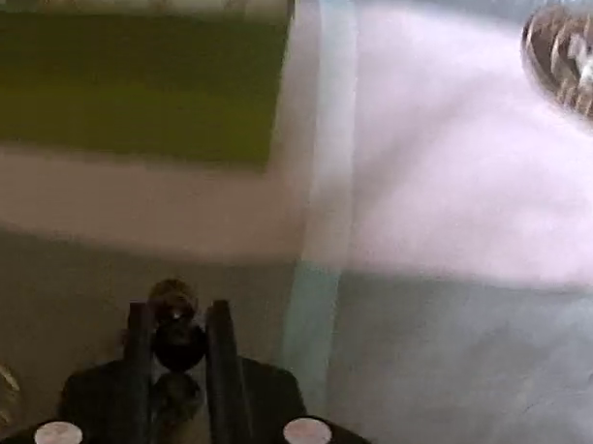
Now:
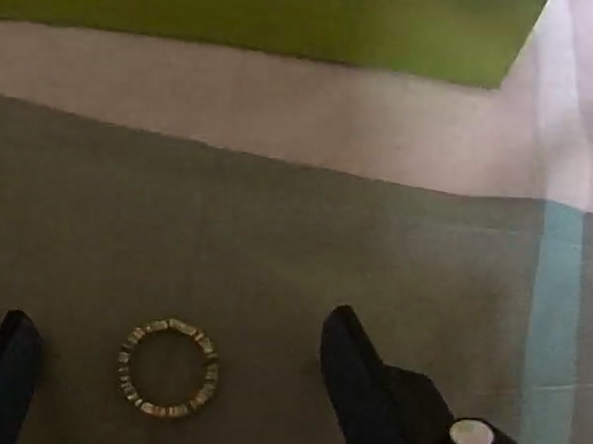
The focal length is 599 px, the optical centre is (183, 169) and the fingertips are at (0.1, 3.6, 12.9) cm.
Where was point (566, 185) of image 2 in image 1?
[322, 247]
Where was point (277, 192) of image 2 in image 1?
[67, 267]
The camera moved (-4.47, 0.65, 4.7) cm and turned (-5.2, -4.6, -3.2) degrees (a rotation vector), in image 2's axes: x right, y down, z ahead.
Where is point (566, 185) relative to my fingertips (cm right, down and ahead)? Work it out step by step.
Same point in image 1: (322, 247)
Lens distortion: too large to triangulate
Depth ≈ 14.0 cm
Right of the camera ≈ 10.5 cm
Down from the camera ≈ 0.4 cm
Offset = (right, down, depth) − fingertips = (10.5, 0.4, 14.0) − (0.1, 3.6, 12.9) = (10.4, -3.2, 1.1) cm
Would the fingertips close on that exact spot? no
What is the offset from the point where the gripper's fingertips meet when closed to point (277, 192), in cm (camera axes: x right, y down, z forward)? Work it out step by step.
Same point in image 1: (67, 267)
Lens distortion: small
Corrected for the turn = (67, 267) rotated by (5.2, 4.6, 3.2) degrees = (114, 206)
Shift in x = 114 − 277 = -163 px
Pixels from centre = 114 − 183 = -69 px
Depth = (focal length × move right − pixels from centre × move ahead) / shift = (599 × (-4.47) − (-69) × 4.7) / (-163) = (-2677.53 − (-324.3)) / (-163) = -2353.23 / (-163) = 14.4 cm
Right of the camera = (x − centre x) × depth / focal length = (277 − 183) × 14.4 / 599 = 2.3 cm
Down from the camera = (y − centre y) × depth / focal length = (192 − 169) × 14.4 / 599 = 0.6 cm
Offset = (right, down, depth) − fingertips = (2.3, 0.6, 14.4) − (0.1, 3.6, 12.9) = (2.2, -3.0, 1.5) cm
Would the fingertips close on that exact spot? no
